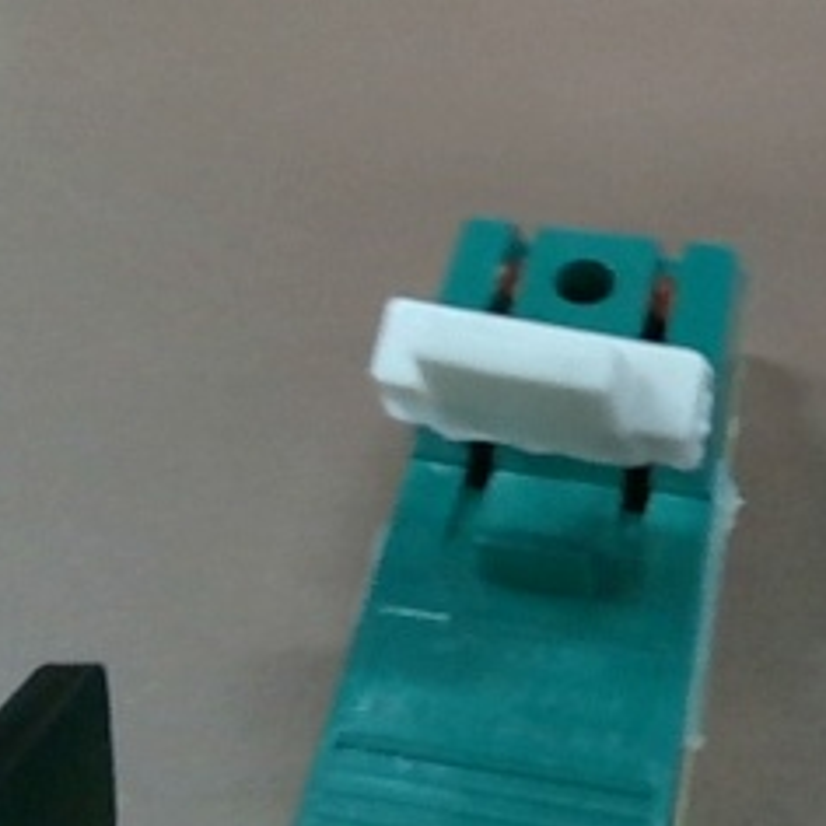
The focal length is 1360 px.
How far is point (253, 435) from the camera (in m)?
0.232
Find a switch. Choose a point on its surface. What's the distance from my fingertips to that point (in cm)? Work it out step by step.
Where the fingertips would meet: pixel (510, 748), depth ~ 16.4 cm
Switch: pixel (533, 743), depth ~ 16.2 cm
Ahead = object depth - fingertip depth = 16.2 - 16.4 = -0.2 cm
Right of the fingertips ~ 0.3 cm
Down from the fingertips ~ -0.1 cm
Total distance = sqrt(ahead**2 + right**2 + down**2) = sqrt((-0.2)**2 + 0.3**2 + (-0.1)**2) = 0.4 cm
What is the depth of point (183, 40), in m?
0.312
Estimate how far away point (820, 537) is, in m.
0.216
